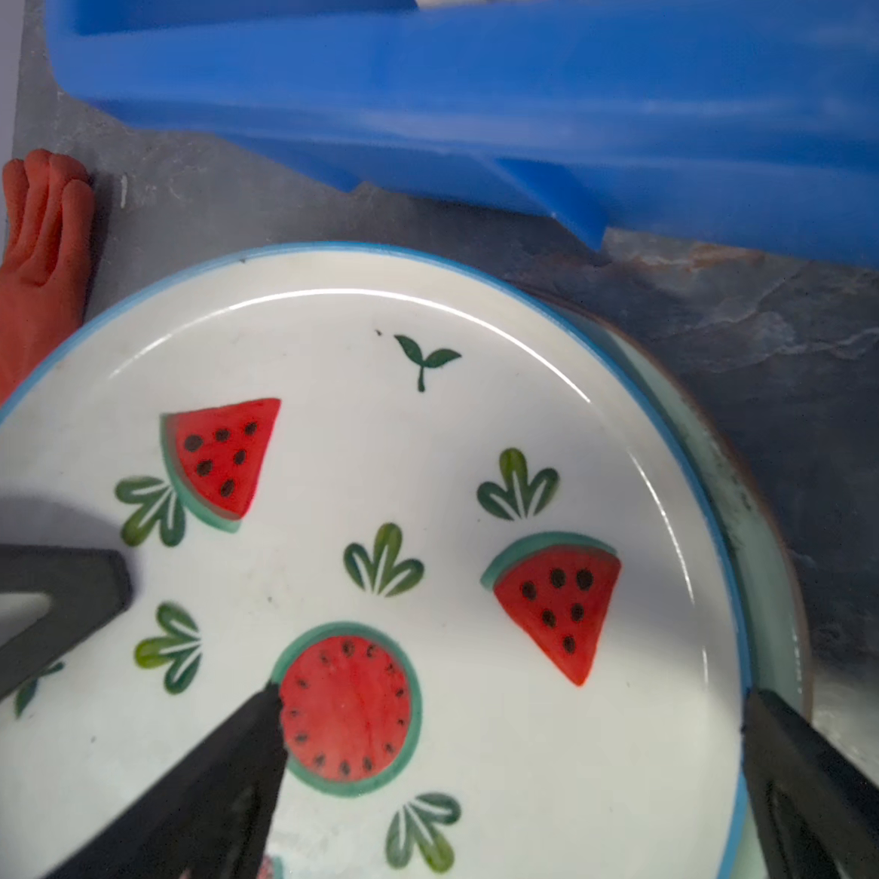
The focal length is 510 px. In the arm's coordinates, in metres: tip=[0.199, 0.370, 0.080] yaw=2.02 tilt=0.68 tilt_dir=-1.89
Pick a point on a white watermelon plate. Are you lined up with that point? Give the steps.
White watermelon plate: at (344, 478)
Spot straight below the gripper: (574, 651)
Error right in the picture ≈ -0.060 m
Error up in the picture ≈ 0.038 m
Picture right, in the arm's axes = (cos(yaw), sin(yaw)) = (cos(2.02), sin(2.02)) = (-0.434, 0.901)
Picture up, in the arm's axes = (-sin(yaw), cos(yaw)) = (-0.901, -0.434)
Move = error right * picture right + error up * picture up = -0.060 * (-0.434, 0.901) + 0.038 * (-0.901, -0.434) = (-0.008, -0.071) m
Target = tip + move = (0.199, 0.370) + (-0.008, -0.071) = (0.191, 0.299) m
Length of the move = sqrt((-0.008)^2 + (-0.071)^2) = 0.071 m
Lined up (within 0.02 m)? 0.071 >= 0.02, so no
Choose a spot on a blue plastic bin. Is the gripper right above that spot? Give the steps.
Blue plastic bin: at (641, 112)
Spot straight below the gripper: (574, 651)
Error right in the picture ≈ 0.033 m
Error up in the picture ≈ 0.082 m
Picture right, in the arm's axes = (cos(yaw), sin(yaw)) = (cos(2.02), sin(2.02)) = (-0.434, 0.901)
Picture up, in the arm's axes = (-sin(yaw), cos(yaw)) = (-0.901, -0.434)
Move = error right * picture right + error up * picture up = 0.033 * (-0.434, 0.901) + 0.082 * (-0.901, -0.434) = (-0.088, -0.006) m
Target = tip + move = (0.199, 0.370) + (-0.088, -0.006) = (0.111, 0.364) m
Length of the move = sqrt((-0.088)^2 + (-0.006)^2) = 0.088 m
Lined up (within 0.02 m)? 0.088 >= 0.02, so no
